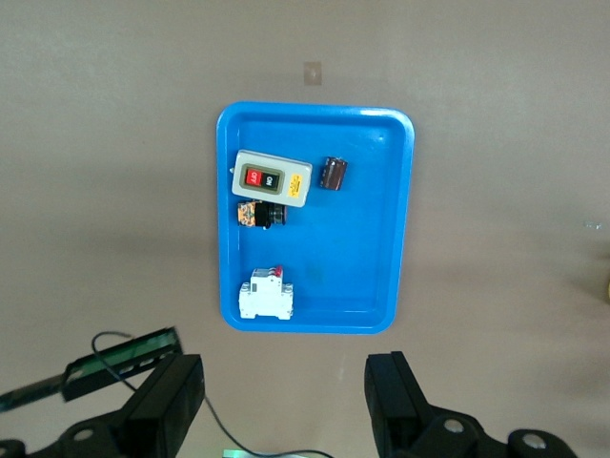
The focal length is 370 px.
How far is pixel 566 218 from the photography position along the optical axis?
553 mm

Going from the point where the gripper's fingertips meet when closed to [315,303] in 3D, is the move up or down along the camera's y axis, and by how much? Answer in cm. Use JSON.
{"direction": "down", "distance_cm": 5.0}

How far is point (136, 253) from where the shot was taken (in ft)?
1.83

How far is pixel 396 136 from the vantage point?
506 mm

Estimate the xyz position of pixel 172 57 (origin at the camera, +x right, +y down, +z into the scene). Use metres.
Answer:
(-0.180, -0.232, 0.485)

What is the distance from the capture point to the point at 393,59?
48.9 centimetres

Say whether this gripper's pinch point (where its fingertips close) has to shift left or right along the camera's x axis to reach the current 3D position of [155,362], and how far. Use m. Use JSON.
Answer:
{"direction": "left", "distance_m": 0.158}

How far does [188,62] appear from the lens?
48.7 cm

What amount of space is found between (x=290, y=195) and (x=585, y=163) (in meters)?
0.43

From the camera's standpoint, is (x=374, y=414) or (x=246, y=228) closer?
(x=374, y=414)

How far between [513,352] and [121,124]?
0.70 m

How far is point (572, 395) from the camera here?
639 mm

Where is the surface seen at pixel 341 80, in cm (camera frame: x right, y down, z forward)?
(4.5, -20.5, 49.5)

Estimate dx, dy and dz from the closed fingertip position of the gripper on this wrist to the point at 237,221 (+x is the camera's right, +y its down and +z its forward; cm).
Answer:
(-9.1, -7.8, 36.8)

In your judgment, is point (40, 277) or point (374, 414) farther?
point (40, 277)

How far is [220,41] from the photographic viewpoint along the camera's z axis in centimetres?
48.0

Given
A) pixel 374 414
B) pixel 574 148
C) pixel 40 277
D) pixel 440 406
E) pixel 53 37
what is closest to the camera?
pixel 374 414

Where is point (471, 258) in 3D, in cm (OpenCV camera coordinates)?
(25.2, 3.8, 56.8)

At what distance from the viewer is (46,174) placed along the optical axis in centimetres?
52.3

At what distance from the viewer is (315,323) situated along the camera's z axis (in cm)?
56.9

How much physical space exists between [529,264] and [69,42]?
728mm

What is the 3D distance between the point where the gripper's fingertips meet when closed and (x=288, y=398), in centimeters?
51.8

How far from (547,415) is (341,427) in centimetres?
36.6

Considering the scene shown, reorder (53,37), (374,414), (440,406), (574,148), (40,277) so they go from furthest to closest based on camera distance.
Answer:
(440,406) > (40,277) > (574,148) > (53,37) > (374,414)

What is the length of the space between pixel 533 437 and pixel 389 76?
0.48 metres

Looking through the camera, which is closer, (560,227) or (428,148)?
(428,148)

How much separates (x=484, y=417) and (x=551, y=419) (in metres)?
0.12
